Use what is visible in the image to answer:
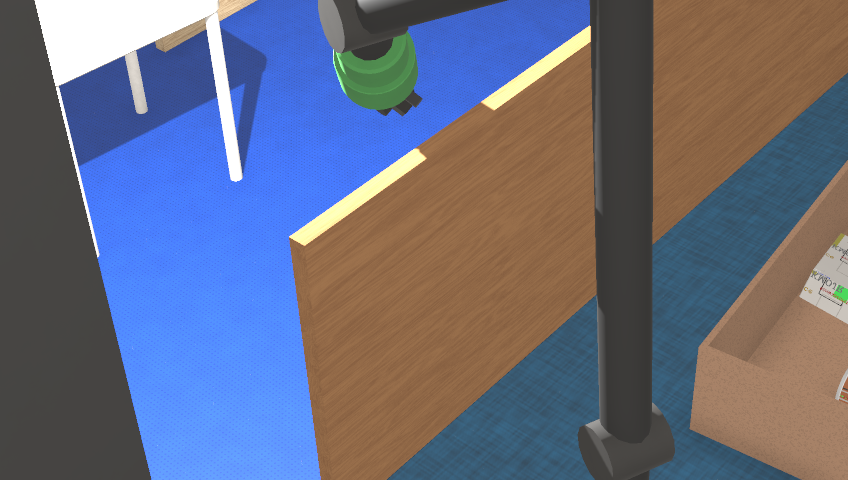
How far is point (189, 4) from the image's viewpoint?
9.660ft

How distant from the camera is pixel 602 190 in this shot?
1122mm

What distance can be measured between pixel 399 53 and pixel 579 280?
0.485 meters

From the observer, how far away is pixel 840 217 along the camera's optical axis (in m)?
1.720

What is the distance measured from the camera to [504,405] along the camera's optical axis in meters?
1.568

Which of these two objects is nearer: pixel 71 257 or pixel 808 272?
pixel 808 272

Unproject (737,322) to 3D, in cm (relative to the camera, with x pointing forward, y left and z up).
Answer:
(151.3, -32.8, -8.6)

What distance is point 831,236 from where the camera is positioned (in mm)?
1716

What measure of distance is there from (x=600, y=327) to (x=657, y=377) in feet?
1.338

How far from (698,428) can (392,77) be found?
0.492 m

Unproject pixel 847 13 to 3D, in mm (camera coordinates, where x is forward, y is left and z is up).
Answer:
(2065, -605, 324)

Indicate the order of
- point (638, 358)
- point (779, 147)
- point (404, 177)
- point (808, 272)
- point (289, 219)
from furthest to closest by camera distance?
point (289, 219), point (779, 147), point (808, 272), point (404, 177), point (638, 358)

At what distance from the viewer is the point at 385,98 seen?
4.730 feet

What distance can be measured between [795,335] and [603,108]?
652mm

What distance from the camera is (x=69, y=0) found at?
2.977 meters

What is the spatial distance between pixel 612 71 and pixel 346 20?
312 millimetres

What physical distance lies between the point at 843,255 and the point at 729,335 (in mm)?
146

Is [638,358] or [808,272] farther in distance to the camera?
[808,272]

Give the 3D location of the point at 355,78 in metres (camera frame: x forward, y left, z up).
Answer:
(1.406, 0.067, 0.157)

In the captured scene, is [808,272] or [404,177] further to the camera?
[808,272]

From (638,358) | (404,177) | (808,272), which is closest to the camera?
(638,358)

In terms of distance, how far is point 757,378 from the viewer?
142.9 centimetres

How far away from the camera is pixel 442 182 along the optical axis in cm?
143.0
